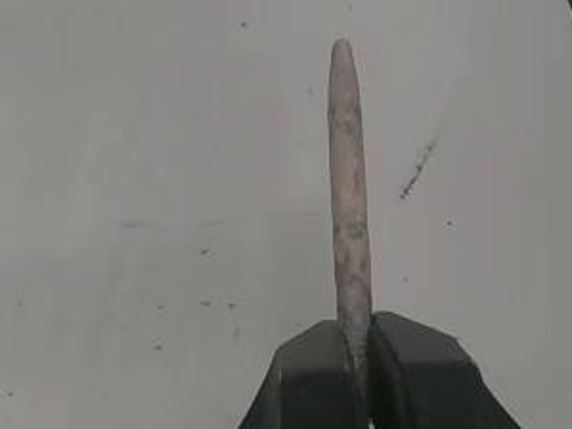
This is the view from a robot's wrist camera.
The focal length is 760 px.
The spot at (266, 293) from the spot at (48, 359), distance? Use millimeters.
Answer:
39 millimeters
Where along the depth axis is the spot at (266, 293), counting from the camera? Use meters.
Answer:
0.133 meters
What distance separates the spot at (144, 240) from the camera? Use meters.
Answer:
0.139 meters
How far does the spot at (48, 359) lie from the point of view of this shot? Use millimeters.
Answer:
127 millimeters
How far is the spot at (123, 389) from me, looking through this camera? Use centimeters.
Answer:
12.4 centimeters
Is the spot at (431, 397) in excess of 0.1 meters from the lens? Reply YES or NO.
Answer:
NO
